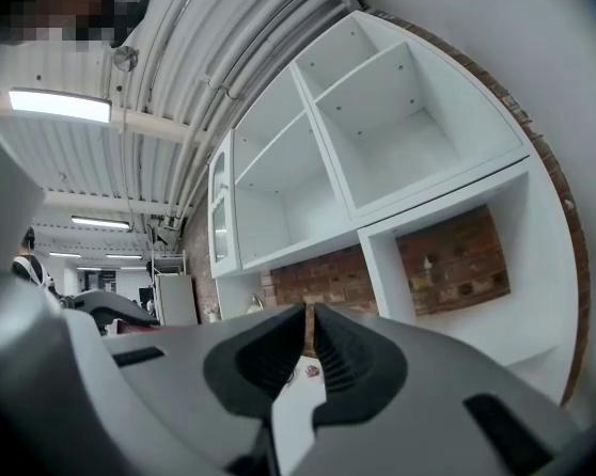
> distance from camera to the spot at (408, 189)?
0.191 meters
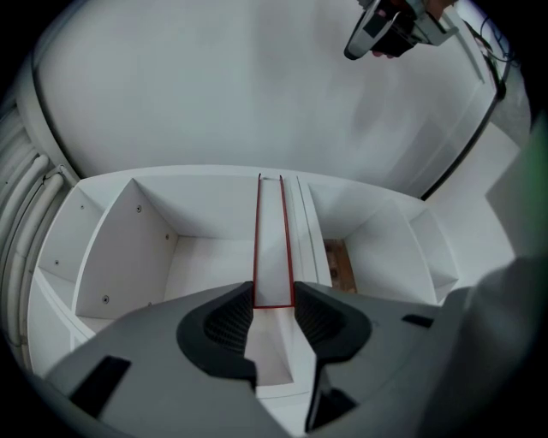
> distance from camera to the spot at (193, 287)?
0.295 meters
